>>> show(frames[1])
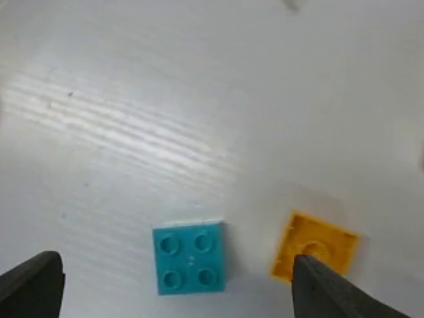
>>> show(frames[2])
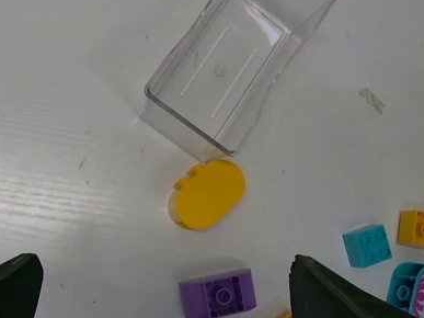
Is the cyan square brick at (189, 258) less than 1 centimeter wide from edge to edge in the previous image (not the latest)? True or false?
false
